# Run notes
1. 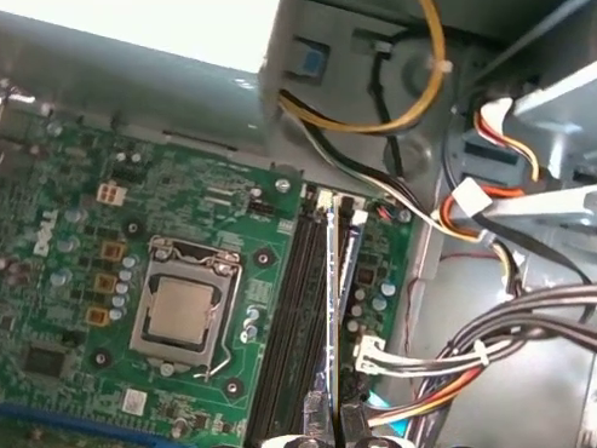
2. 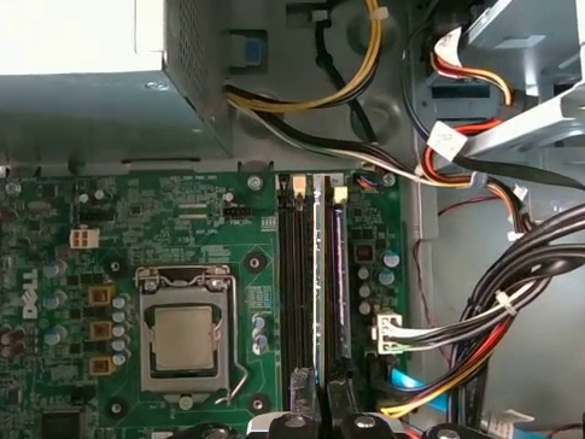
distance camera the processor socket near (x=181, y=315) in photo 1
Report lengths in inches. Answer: It's about 10.5 inches away.
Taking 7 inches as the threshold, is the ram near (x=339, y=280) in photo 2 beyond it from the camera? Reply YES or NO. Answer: YES.
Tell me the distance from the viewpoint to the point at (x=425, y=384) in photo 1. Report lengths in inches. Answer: I'd say 9.2 inches.
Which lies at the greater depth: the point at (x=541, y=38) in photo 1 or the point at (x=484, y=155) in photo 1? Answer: The more distant is the point at (x=484, y=155) in photo 1.
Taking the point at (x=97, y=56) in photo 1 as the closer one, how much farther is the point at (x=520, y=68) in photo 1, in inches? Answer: 2.8 inches more distance.
